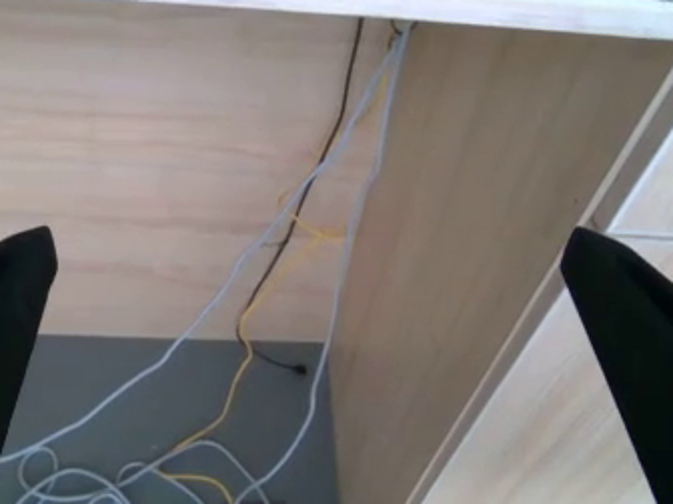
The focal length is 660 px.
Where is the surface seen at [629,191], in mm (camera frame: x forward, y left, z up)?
(380, -158, 33)

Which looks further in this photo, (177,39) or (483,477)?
(177,39)

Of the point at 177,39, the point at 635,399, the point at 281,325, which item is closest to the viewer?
the point at 635,399

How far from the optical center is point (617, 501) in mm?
716

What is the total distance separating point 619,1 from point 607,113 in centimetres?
18.1

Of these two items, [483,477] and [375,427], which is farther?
[375,427]

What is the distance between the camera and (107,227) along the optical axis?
107.6 cm

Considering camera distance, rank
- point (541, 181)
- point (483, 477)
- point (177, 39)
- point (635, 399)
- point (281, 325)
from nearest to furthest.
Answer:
1. point (635, 399)
2. point (541, 181)
3. point (483, 477)
4. point (177, 39)
5. point (281, 325)

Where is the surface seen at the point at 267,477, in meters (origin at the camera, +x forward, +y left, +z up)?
(1.132, 0.118, -0.389)

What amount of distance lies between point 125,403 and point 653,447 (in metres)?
1.194

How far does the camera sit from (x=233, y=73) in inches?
35.13

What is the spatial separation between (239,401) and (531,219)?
0.819 m

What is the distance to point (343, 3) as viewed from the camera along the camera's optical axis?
255 mm

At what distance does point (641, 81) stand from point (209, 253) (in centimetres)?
83.2

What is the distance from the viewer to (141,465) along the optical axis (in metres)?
1.113

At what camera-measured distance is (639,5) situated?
272mm

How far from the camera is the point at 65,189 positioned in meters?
1.012

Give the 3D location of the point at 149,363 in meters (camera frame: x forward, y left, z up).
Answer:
(1.244, 0.356, -0.214)

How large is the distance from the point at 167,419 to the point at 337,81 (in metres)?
0.670

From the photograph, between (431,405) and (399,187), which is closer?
(431,405)

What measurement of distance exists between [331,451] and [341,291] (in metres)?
0.286

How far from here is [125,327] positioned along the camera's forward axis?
4.152 ft

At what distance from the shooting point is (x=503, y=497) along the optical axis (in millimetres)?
701
